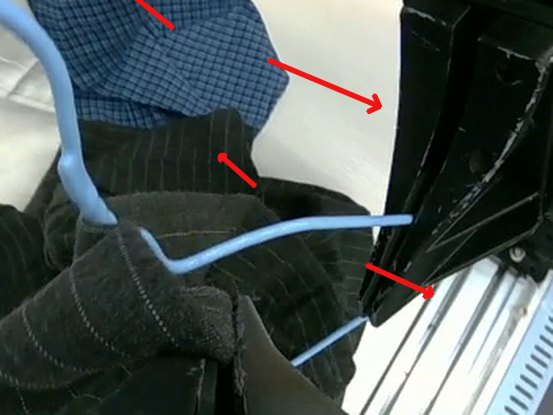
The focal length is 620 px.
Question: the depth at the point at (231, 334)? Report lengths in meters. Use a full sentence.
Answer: In this image, the depth of the point at (231, 334) is roughly 0.117m.

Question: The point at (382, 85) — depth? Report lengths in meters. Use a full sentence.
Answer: From the viewpoint of this photo, the point at (382, 85) is 0.628m away.

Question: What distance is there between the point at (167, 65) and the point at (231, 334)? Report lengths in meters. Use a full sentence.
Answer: The point at (167, 65) and the point at (231, 334) are 0.467m apart.

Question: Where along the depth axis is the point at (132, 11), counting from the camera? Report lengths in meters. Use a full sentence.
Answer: The point at (132, 11) sits 0.448m from the camera.

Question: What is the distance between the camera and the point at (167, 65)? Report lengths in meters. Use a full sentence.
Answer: The range from the camera to the point at (167, 65) is 0.549m.

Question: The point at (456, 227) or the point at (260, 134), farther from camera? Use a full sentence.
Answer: When the point at (456, 227) and the point at (260, 134) are compared by camera distance, the farther is the point at (260, 134).

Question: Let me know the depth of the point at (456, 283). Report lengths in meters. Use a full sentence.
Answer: The point at (456, 283) has a depth from the camera of 0.575m.

